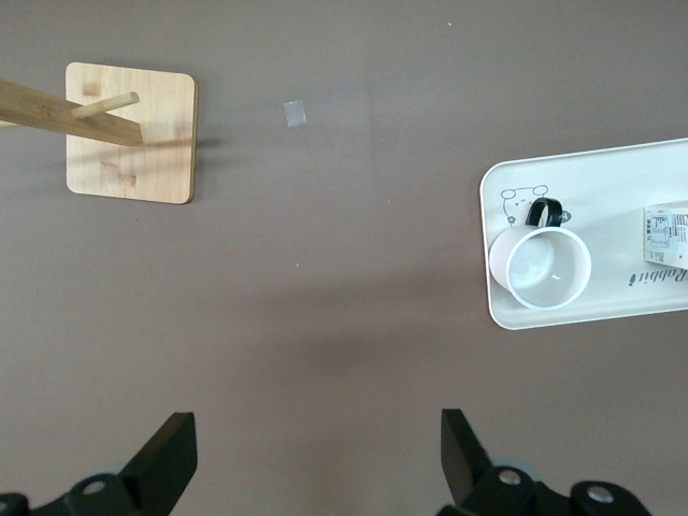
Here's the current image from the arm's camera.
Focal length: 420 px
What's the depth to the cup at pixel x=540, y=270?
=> 21.5 in.
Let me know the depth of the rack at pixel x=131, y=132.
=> 19.4 in.
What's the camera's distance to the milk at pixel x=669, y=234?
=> 19.4 in.
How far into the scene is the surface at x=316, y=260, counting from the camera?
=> 21.4 in.
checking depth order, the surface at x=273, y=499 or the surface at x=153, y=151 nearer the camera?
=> The surface at x=153, y=151.
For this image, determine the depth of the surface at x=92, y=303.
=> 21.9 in.
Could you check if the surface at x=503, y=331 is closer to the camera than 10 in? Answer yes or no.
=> No.
